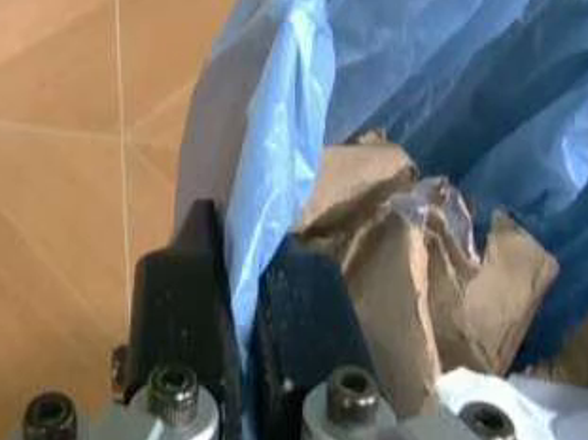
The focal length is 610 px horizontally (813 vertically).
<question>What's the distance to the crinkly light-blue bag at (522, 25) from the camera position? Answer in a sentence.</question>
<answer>The range from the camera to the crinkly light-blue bag at (522, 25) is 7.2 inches.</answer>
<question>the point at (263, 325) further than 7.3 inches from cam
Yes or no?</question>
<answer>No.</answer>
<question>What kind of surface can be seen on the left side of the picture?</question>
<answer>An orange-brown tiled floor</answer>
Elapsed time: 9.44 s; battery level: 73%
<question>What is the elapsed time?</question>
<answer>The elapsed time is 9.44 s.</answer>
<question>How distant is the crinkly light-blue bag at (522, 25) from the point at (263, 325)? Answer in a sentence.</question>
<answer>Going straight from the point at (263, 325) to the crinkly light-blue bag at (522, 25) covers 4.8 inches.</answer>
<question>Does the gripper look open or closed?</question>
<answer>The gripper looks closed, with its jaws pinching some thin material.</answer>
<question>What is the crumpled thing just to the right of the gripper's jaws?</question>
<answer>It looks like crumpled brown paper or thin cardboard.</answer>
